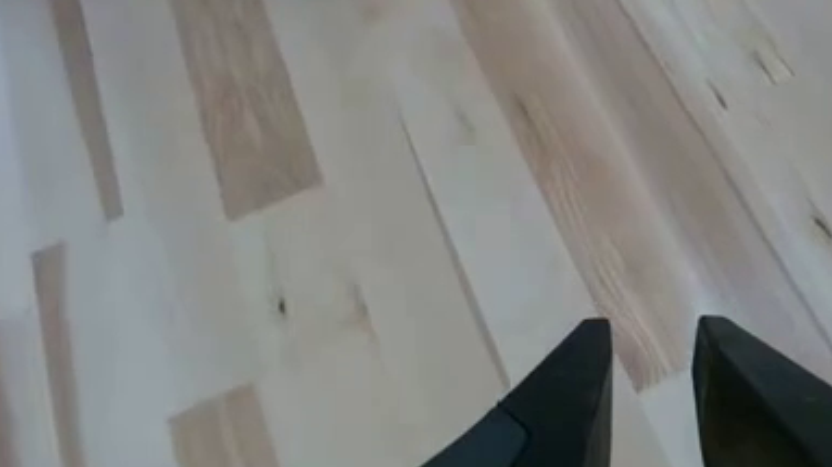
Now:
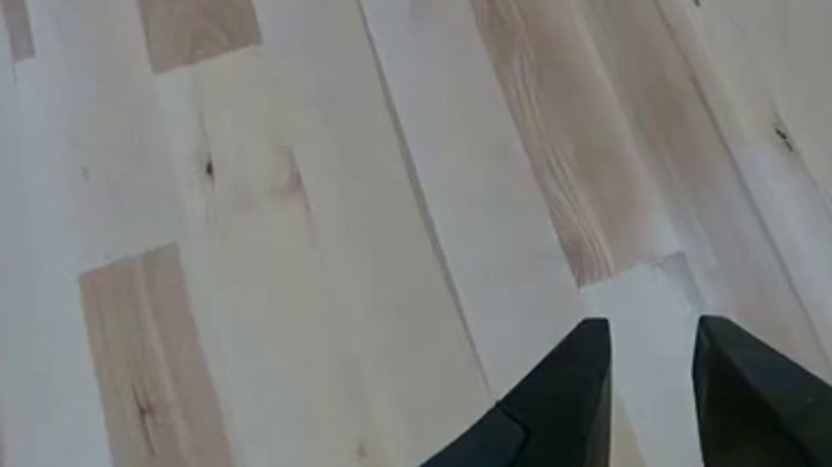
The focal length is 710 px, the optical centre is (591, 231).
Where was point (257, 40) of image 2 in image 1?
[318, 181]
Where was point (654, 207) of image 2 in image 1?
[703, 306]
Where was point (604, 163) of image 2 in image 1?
[651, 268]
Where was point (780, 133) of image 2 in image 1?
[819, 222]
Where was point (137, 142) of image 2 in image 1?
[216, 287]
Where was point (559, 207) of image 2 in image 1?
[611, 314]
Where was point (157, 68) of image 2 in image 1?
[231, 217]
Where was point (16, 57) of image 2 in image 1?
[107, 218]
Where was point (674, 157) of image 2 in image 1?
[717, 255]
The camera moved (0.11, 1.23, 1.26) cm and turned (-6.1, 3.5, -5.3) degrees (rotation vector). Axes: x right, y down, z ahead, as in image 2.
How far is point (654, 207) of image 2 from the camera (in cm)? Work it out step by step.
In image 1: (703, 306)
Lens distortion: small
Without the rotation = (703, 306) rotated by (6.1, -3.5, 5.3) degrees = (655, 238)
Parallax in y = 238 - 207 = 31 px
Pixels from centre = 238 - 231 = 7 px
Depth = (focal length * move down - pixels from centre * move ahead) / parallax = (710 * 1.23 - 7 * 1.26) / 31 = (873.3 - 8.82) / 31 = 864.48 / 31 = 27.9 cm
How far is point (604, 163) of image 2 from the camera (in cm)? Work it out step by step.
In image 1: (651, 268)
Lens distortion: small
Without the rotation = (651, 268) rotated by (6.1, -3.5, 5.3) degrees = (607, 196)
Parallax in y = 196 - 163 = 33 px
Pixels from centre = 196 - 231 = -35 px
Depth = (focal length * move down - pixels from centre * move ahead) / parallax = (710 * 1.23 - (-35) * 1.26) / 33 = (873.3 - (-44.1)) / 33 = 917.4 / 33 = 27.8 cm
